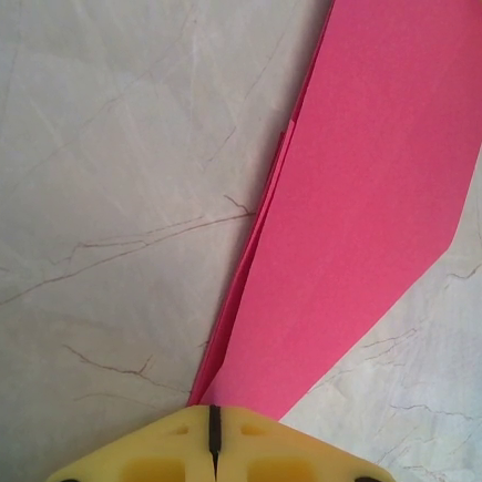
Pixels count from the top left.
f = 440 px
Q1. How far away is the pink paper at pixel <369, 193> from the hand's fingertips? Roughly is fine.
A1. 7 cm

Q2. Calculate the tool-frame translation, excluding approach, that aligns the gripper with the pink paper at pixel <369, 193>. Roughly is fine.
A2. right: 4 cm / up: 4 cm

